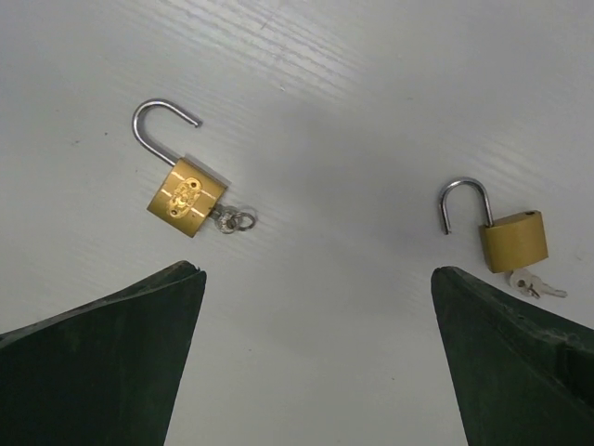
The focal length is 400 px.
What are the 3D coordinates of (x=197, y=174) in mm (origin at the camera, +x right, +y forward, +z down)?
(-56, 232, -28)

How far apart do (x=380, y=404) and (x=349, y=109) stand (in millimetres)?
208

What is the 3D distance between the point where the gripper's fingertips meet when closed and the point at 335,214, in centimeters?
10.1

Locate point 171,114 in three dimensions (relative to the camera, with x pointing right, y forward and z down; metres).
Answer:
(-0.071, 0.230, -0.061)

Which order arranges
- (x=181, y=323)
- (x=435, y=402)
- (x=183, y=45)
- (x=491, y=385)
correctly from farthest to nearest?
(x=435, y=402) → (x=183, y=45) → (x=181, y=323) → (x=491, y=385)

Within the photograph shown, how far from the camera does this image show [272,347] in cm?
27.3

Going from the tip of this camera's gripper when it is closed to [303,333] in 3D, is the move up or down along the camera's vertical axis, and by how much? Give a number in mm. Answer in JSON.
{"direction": "down", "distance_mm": 57}

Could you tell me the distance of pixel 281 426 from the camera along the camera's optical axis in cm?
29.3

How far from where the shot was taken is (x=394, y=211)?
24.6cm

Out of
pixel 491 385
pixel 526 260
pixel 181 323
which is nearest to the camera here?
pixel 491 385

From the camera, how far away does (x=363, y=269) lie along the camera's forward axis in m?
0.257

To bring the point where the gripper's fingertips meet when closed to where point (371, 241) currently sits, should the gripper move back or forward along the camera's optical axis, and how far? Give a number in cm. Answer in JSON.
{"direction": "forward", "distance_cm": 10.2}

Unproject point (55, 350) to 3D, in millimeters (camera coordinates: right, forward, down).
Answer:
(-41, 71, 22)

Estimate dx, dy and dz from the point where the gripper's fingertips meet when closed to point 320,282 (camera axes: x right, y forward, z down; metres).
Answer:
(0.008, 0.110, 0.021)

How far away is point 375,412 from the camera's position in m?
0.289

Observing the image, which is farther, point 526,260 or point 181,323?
point 526,260

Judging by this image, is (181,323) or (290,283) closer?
(181,323)

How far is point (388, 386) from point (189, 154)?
20.7 centimetres

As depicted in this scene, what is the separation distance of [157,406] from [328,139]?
166 millimetres

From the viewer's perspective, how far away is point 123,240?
9.91 inches

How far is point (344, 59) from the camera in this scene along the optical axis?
0.725 feet

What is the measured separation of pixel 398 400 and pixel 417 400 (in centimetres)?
1.4

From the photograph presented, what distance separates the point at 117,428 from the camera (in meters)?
0.090

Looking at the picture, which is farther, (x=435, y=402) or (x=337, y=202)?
(x=435, y=402)

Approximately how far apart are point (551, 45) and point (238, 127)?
0.186m

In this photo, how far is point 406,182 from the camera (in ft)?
0.789

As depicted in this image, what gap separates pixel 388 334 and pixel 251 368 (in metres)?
0.097
